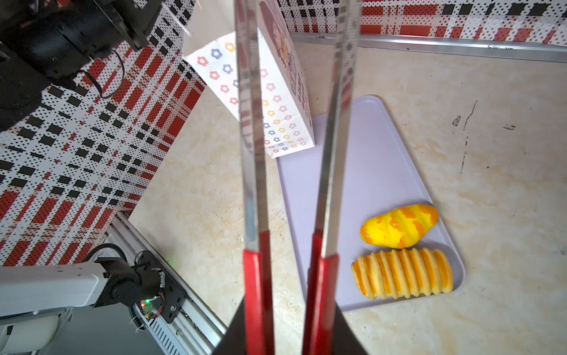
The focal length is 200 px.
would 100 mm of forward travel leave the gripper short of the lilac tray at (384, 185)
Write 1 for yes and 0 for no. 1
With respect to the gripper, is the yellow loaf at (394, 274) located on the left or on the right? The answer is right.
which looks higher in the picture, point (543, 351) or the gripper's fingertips In the picture, the gripper's fingertips appear higher than point (543, 351).
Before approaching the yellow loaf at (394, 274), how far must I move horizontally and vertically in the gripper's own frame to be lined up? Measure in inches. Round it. In the tool frame, pointing the fingers straight at the yellow loaf at (394, 274) calls for a shift of 7 in right and 7 in down.
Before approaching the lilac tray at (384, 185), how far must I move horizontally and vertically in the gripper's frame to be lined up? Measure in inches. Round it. In the end effector's frame, pointing the fingers straight at the lilac tray at (384, 185) calls for a shift of 8 in right and 4 in down.
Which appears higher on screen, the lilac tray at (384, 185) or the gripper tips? In the image, the lilac tray at (384, 185) appears higher than the gripper tips.
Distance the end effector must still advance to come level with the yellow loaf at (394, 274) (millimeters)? About 149 mm, forward only.
